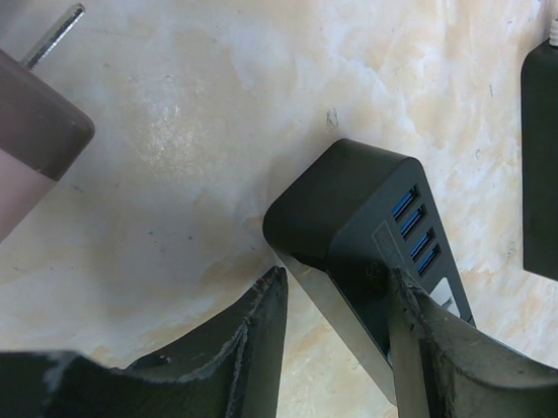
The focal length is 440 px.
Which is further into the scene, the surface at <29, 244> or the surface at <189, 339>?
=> the surface at <29, 244>
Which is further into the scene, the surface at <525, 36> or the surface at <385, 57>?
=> the surface at <525, 36>
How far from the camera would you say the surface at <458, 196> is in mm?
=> 214 millimeters
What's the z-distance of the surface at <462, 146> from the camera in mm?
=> 204 millimeters
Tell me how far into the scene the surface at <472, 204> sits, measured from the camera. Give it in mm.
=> 224 millimeters
